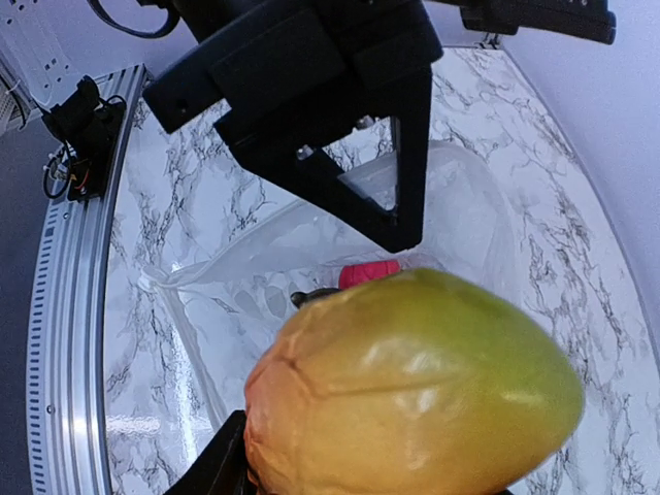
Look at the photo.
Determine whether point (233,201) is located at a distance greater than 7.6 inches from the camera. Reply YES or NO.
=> YES
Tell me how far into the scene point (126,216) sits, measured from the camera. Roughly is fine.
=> Around 0.43 meters.
